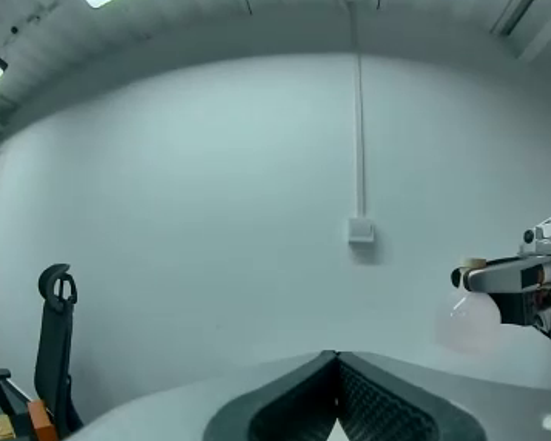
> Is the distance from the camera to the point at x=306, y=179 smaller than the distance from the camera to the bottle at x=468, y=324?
no
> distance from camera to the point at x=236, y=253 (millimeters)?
883 millimeters
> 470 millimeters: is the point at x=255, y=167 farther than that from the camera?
yes
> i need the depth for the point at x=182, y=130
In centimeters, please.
106.7 centimeters
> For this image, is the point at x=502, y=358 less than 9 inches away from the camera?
no
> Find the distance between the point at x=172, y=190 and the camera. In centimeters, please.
101.1 centimeters
